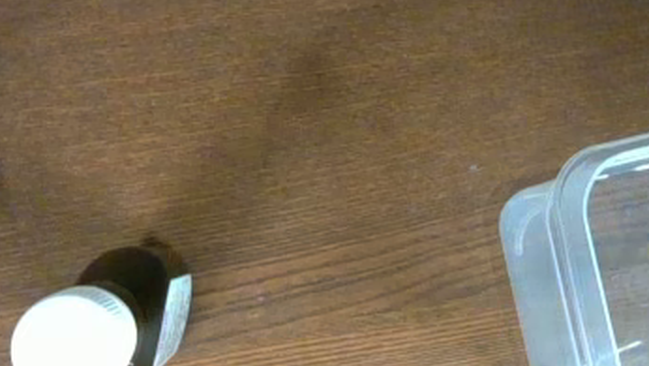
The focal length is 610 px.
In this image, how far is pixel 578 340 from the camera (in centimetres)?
19.0

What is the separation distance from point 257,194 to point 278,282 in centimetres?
4.2

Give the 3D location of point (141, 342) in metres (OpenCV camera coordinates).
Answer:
(-0.056, 0.049, 0.187)

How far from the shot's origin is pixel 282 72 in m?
0.29

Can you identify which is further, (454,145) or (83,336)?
(454,145)

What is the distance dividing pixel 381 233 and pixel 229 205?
0.07 metres

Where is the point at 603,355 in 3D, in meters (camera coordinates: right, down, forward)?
(0.087, 0.054, 0.185)

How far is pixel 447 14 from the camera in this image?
0.30 meters

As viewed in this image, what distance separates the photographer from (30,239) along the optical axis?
278 mm

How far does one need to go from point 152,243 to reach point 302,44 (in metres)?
0.12

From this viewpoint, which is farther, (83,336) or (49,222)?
(49,222)

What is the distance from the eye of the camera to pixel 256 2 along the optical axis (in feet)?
0.97

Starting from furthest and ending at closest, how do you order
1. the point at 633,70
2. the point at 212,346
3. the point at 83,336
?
the point at 633,70 → the point at 212,346 → the point at 83,336

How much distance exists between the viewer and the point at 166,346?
228 mm

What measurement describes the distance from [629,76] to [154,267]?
0.24 m

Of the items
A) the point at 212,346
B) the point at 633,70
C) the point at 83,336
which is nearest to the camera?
the point at 83,336

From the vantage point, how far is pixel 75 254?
0.914ft

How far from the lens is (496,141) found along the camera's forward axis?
29.2 centimetres

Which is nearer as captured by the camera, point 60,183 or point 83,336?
point 83,336

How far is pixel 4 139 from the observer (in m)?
0.28

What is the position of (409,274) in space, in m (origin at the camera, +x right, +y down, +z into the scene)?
(0.040, 0.043, 0.284)

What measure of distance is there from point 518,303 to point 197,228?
0.15 metres

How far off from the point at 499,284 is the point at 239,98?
15.1cm
